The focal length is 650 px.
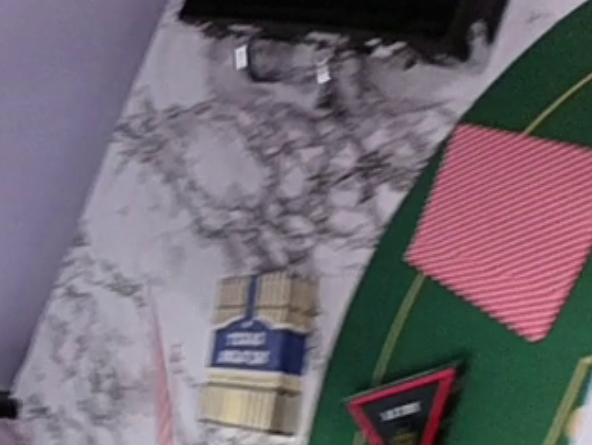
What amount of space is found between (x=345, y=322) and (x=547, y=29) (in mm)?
185

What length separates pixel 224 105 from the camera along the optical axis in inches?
19.58

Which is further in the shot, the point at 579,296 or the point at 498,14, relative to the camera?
the point at 498,14

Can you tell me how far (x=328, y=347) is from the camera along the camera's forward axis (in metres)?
0.351

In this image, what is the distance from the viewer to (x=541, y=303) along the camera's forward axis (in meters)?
0.268

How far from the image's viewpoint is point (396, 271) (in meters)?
0.332

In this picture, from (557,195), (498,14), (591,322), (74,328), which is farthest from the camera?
(74,328)

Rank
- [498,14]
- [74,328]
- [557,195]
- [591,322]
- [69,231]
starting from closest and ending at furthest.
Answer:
[591,322]
[557,195]
[498,14]
[74,328]
[69,231]

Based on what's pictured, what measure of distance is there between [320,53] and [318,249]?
116 millimetres

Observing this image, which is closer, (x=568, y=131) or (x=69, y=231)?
(x=568, y=131)

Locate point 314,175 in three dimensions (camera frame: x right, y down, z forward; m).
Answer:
(0.012, -0.029, 0.401)

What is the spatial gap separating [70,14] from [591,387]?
571 millimetres

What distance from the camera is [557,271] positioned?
26.7cm

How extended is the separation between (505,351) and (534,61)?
13.8cm

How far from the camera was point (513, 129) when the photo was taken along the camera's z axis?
0.993 feet

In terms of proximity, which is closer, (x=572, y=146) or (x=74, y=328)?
(x=572, y=146)

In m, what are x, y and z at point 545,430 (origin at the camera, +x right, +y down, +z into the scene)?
(0.106, 0.082, 0.248)

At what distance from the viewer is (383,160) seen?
364 millimetres

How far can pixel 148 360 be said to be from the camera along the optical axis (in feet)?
1.561

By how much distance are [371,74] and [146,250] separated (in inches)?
9.52

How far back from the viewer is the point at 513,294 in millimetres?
279

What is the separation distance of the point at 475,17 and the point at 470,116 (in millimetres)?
49

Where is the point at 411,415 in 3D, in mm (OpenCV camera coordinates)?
(54, 86, 286)
